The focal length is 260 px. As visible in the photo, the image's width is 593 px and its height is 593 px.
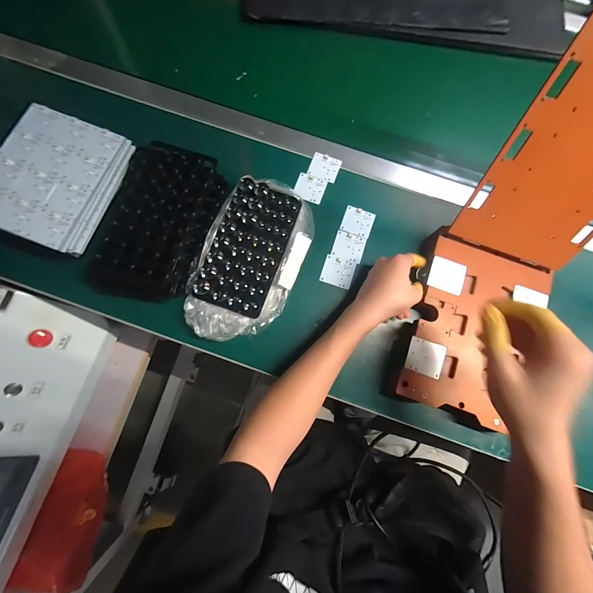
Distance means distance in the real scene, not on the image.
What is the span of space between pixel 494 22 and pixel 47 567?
1.267 m

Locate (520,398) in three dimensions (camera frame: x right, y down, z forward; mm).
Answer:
(186, 85, 220)

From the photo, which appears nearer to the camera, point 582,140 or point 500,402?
point 500,402

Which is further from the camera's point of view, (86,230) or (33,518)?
(33,518)

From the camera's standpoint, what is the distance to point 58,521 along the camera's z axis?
487 millimetres

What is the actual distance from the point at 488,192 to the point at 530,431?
275 millimetres

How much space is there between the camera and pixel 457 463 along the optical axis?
453 mm

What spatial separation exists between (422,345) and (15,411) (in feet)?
2.107

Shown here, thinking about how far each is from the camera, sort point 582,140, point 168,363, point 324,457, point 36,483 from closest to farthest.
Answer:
point 582,140
point 324,457
point 36,483
point 168,363

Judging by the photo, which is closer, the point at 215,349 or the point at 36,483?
the point at 215,349

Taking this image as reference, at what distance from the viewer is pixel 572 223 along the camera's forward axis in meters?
0.331

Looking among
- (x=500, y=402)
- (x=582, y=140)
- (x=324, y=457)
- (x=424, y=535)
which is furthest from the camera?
(x=324, y=457)

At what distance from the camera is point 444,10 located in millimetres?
476

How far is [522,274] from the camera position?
0.372m

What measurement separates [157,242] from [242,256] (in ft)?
0.366

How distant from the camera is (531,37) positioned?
474mm

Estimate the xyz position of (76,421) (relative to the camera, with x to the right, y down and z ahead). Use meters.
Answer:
(-0.418, 0.238, 0.503)

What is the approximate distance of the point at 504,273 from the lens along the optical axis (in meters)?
0.373

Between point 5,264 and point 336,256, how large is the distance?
52.0 centimetres

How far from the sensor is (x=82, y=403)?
0.504 m

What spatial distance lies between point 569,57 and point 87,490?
3.079ft

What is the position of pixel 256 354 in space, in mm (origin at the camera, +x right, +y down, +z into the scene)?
(-58, 83, 380)

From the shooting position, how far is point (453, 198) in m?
0.400
